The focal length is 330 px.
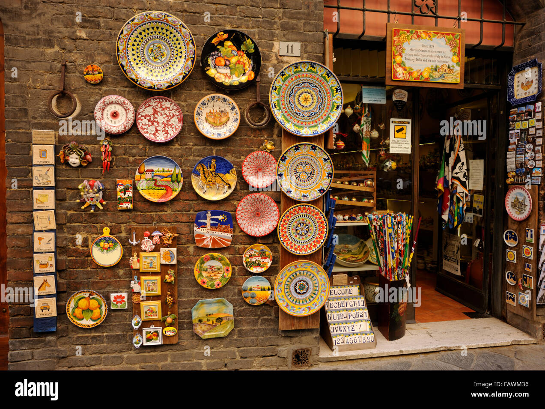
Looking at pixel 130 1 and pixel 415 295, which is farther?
pixel 415 295

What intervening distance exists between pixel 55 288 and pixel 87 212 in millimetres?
677

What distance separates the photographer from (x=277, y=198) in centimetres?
297

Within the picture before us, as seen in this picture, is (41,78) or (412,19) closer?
(41,78)

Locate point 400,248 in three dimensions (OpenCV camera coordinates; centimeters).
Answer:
(129, 45, 330)

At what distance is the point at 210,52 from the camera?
280 centimetres

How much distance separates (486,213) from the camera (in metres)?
3.98

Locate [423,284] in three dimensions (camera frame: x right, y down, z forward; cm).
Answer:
(238, 126, 515)

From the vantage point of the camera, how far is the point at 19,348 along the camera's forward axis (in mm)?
2699

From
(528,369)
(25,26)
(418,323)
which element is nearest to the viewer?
(25,26)

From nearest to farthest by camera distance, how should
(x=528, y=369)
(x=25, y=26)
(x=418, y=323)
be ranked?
(x=25, y=26) < (x=528, y=369) < (x=418, y=323)

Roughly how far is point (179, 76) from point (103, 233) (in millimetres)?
1475

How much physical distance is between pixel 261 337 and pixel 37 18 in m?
3.27

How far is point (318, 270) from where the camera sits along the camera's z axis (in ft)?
10.0

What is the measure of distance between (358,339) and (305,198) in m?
1.50

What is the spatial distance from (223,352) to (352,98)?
9.49 feet

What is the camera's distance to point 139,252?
2814 mm

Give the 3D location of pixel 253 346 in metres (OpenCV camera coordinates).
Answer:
(-0.18, 1.29, 2.98)

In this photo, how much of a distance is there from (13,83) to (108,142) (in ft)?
2.78

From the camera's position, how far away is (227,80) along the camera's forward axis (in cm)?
284

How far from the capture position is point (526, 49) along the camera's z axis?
3510 millimetres

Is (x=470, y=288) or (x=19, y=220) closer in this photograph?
(x=19, y=220)
